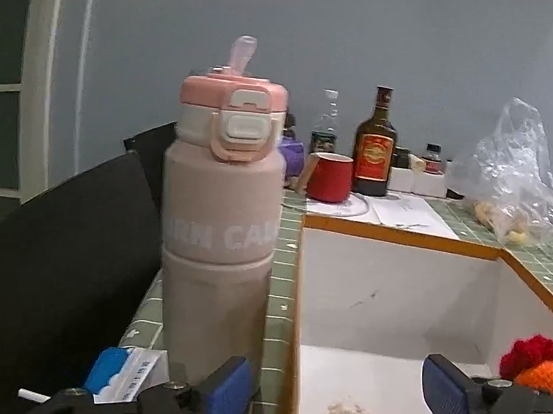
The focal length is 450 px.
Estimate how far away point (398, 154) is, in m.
1.125
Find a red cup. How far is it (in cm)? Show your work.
Location: (328, 184)
Endpoints: (327, 202), (331, 153)
Size in the image = √((331 - 327)² + (202 - 153)²) = 49 px
Real size ≈ 9.9 cm
Depth = focal length × real size / size in the image = 450 × 9.9 / 49 = 90.9 cm
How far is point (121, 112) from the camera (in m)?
1.067
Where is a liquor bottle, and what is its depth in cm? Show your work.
Location: (376, 135)
Endpoints: (354, 137), (394, 144)
Size in the image = √((394 - 354)² + (144 - 137)²) = 41 px
Real size ≈ 9.0 cm
Depth = focal length × real size / size in the image = 450 × 9.0 / 41 = 98.8 cm
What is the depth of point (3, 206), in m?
1.235
